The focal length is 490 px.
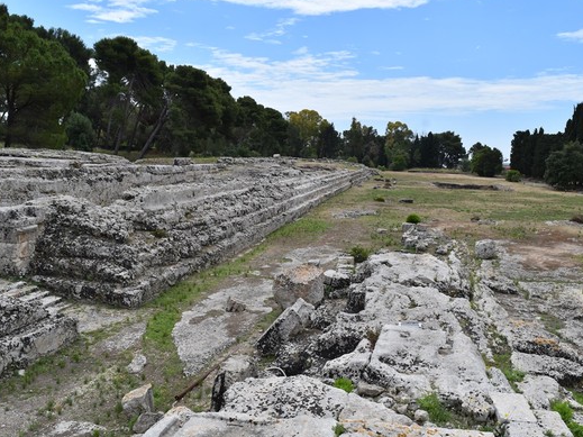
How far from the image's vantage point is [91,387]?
239 inches

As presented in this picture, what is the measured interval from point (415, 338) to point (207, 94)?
3962 centimetres

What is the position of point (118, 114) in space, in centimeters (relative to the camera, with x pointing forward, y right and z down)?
(4419, -1541, -932)

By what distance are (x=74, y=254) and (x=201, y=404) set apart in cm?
511

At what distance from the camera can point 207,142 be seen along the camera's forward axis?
49104 mm

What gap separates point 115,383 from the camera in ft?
20.2

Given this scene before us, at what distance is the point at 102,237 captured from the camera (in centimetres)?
979

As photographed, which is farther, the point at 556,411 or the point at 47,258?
the point at 47,258

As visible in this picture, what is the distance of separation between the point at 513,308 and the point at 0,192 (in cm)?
1090

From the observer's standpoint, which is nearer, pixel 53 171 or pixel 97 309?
pixel 97 309

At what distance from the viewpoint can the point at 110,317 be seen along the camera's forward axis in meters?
8.24

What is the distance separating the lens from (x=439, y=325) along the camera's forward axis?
22.0ft

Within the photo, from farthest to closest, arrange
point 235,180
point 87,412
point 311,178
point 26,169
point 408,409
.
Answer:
1. point 311,178
2. point 235,180
3. point 26,169
4. point 87,412
5. point 408,409

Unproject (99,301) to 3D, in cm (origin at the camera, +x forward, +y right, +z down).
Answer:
(883, -342, 148)

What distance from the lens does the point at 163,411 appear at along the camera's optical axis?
5.60m

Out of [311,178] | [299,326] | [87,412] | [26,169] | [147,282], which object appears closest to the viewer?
[87,412]

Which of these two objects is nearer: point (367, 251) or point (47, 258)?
point (47, 258)

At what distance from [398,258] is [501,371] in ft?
15.4

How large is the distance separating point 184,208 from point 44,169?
3.58 m

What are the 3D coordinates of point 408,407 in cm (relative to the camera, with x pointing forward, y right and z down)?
(458, 110, 178)

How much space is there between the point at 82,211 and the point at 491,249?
10453 mm

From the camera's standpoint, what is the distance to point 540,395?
517 centimetres

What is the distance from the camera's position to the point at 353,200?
27161 millimetres
